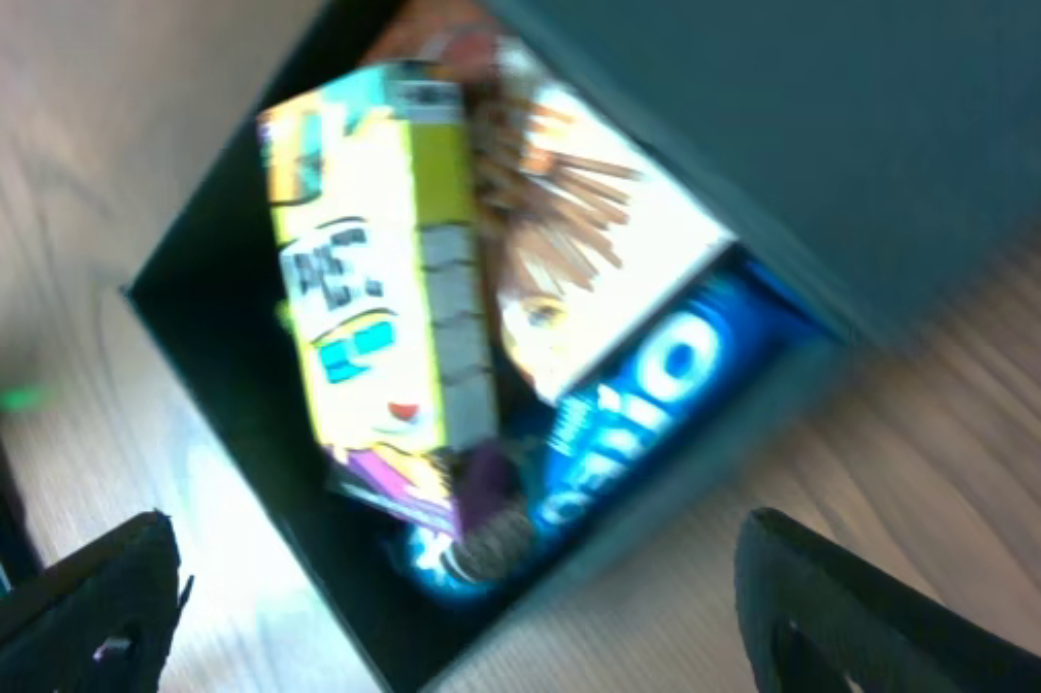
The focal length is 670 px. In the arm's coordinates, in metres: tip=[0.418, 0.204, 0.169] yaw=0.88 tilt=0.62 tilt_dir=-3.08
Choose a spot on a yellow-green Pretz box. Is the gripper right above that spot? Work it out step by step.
Yellow-green Pretz box: pixel (363, 143)
Where the gripper would land: (633, 432)
Error right in the image ~ -0.072 m
Error up in the image ~ 0.091 m
Image right, in the arm's axes = (cos(yaw), sin(yaw)) = (cos(0.88), sin(0.88)) = (0.637, 0.771)
Image up, in the arm's axes = (-sin(yaw), cos(yaw)) = (-0.771, 0.637)
Move = error right * image right + error up * image up = -0.072 * (0.637, 0.771) + 0.091 * (-0.771, 0.637) = (-0.116, 0.002) m
Goal = tip + move = (0.418, 0.204) + (-0.116, 0.002) = (0.302, 0.206) m
Distance to move = sqrt((-0.116)**2 + 0.002**2) = 0.116 m
Lined up (within 0.02 m)? 0.116 >= 0.02, so no
